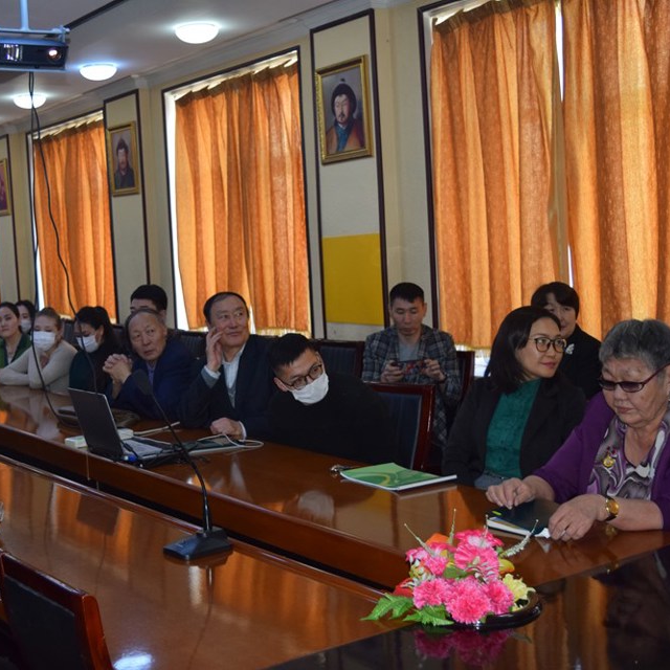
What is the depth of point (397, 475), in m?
2.853
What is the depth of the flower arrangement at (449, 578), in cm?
174.6
